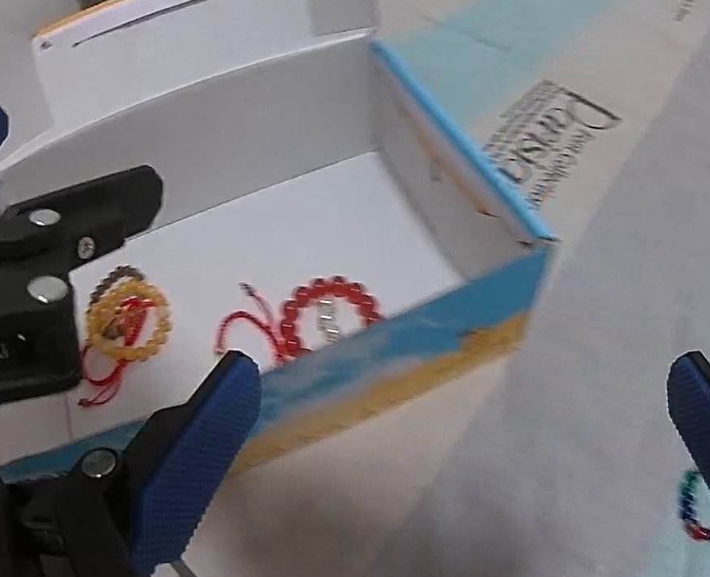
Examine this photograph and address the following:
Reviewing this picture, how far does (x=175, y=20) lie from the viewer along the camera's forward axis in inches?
19.73

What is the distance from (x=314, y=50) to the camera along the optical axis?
35.5cm

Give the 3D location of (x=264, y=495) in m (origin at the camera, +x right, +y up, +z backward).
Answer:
(-0.063, -0.132, -0.303)

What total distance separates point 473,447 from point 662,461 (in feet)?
0.427

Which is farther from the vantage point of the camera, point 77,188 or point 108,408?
point 108,408

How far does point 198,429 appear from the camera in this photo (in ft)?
0.294

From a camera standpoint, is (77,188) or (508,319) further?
(508,319)

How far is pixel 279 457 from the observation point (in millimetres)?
315

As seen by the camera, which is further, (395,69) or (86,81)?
(86,81)

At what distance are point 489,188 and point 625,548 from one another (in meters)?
0.243

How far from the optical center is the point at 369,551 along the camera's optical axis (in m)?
0.279

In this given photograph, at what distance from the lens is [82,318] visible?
383 mm

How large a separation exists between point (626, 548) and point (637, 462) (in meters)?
0.061

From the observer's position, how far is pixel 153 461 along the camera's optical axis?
0.078 m

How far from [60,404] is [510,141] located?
0.464 meters

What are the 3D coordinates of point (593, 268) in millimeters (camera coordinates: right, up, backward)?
(188, 13, -369)

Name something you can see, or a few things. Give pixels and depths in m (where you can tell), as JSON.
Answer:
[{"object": "yellow bead bracelet", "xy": [133, 320]}, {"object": "multicoloured bead bracelet", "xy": [698, 506]}, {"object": "red cord bracelet", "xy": [238, 326]}, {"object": "open white box", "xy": [208, 129], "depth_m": 0.374}, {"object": "red bead bracelet", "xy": [331, 312]}]

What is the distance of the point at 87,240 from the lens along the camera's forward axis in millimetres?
106
